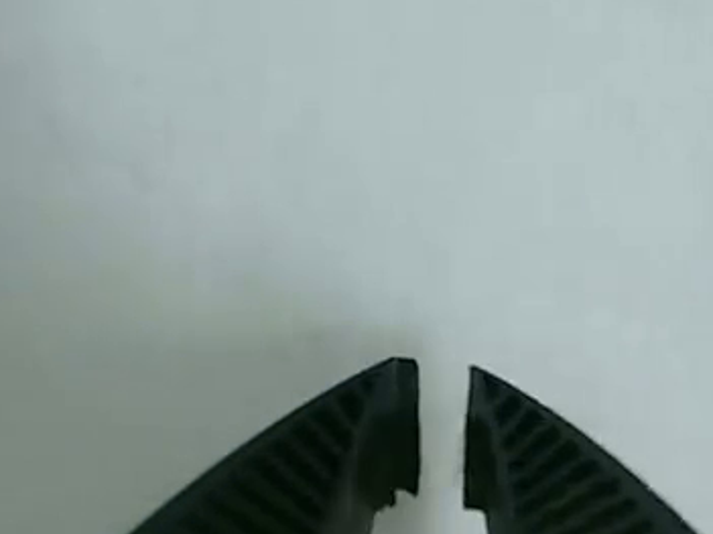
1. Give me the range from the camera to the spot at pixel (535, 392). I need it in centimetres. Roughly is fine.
14
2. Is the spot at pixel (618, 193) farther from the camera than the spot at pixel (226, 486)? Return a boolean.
true
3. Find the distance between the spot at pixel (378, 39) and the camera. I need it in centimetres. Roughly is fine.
15
